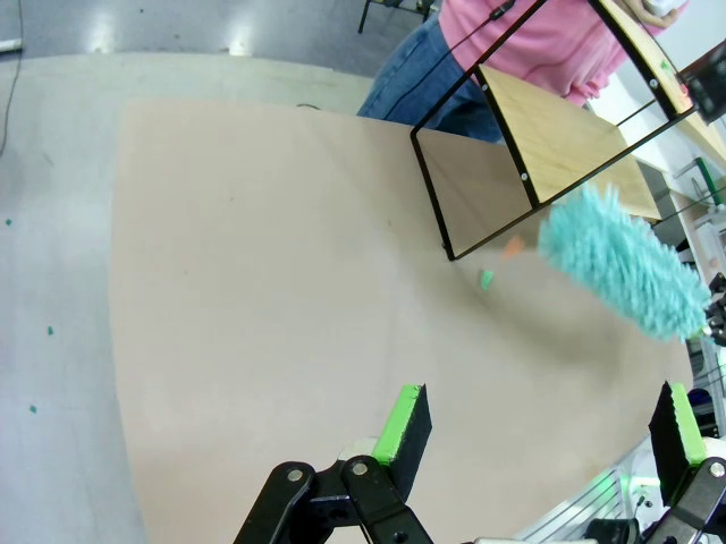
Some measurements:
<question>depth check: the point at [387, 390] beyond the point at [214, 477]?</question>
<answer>Yep</answer>
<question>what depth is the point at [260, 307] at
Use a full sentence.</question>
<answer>The distance between the lens and the point at [260, 307] is 41.6 centimeters.</answer>
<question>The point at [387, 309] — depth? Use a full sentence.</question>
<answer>The camera is separated from the point at [387, 309] by 50.0 centimeters.</answer>
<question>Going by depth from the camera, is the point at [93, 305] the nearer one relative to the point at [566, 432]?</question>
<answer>Nope</answer>
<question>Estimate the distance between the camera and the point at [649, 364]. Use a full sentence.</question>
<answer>The camera's distance to the point at [649, 364] comes out to 72.7 centimeters.</answer>
